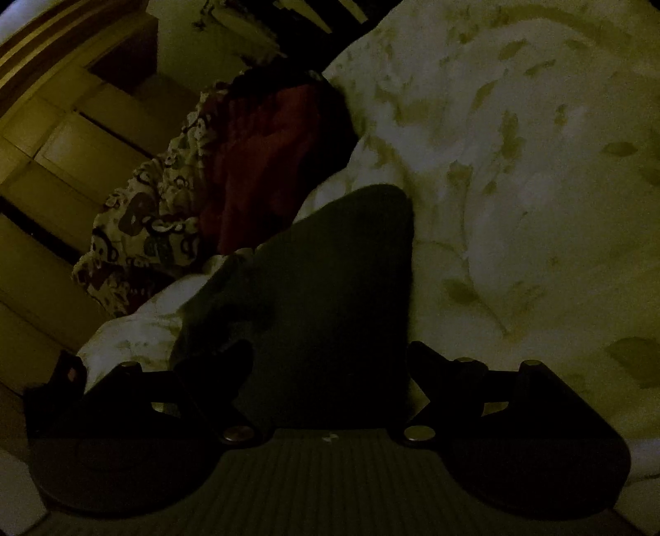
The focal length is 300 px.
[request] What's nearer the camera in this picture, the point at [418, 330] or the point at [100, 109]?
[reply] point at [418, 330]
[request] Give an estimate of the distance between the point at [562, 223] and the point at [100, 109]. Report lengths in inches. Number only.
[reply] 82.9
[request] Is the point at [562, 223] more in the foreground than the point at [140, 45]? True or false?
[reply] True.
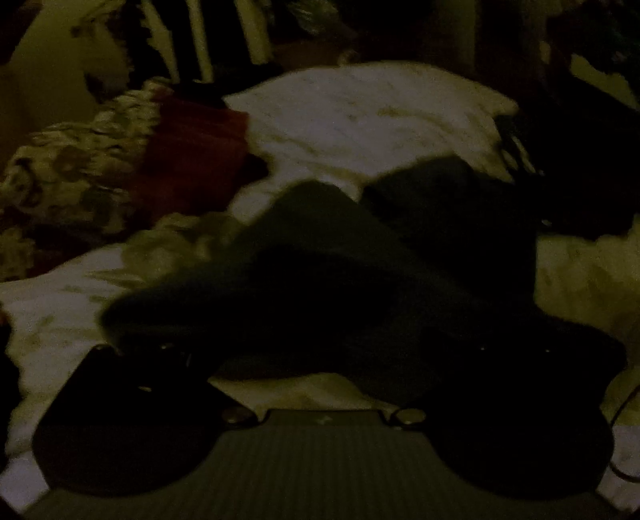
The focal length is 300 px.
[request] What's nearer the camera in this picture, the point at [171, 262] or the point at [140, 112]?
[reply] point at [171, 262]
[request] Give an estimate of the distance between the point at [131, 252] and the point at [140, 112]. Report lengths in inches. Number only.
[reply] 11.5
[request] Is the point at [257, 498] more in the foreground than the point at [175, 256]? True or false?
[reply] True.
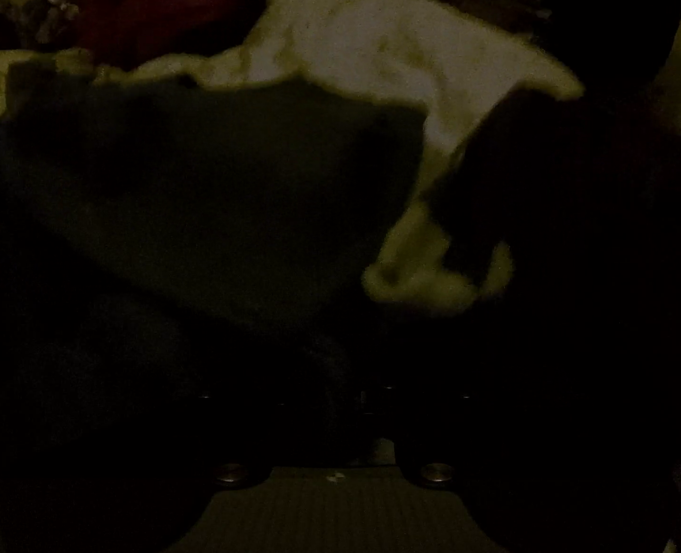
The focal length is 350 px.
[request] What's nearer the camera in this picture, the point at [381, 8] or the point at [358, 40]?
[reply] point at [358, 40]
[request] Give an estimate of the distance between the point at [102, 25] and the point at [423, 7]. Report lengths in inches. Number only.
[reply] 25.1
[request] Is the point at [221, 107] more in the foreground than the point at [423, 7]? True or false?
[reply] True.
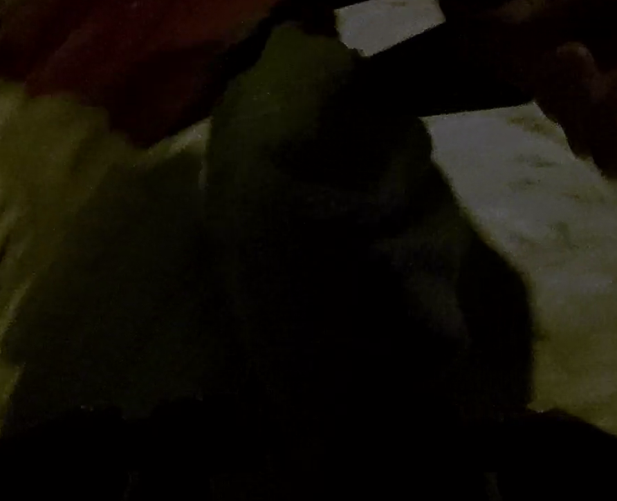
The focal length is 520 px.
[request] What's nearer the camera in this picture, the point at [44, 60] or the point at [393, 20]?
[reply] point at [44, 60]
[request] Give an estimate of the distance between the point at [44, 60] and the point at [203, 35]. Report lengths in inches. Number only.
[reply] 5.3
